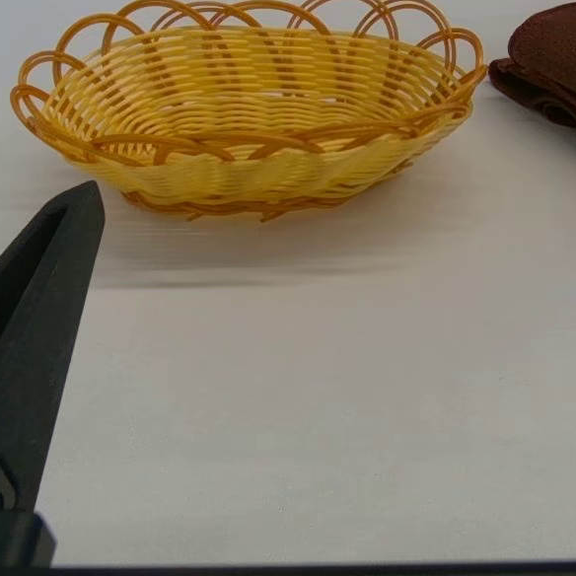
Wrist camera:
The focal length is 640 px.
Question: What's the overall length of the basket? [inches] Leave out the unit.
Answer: 6.6

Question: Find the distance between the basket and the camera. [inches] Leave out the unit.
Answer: 11.7

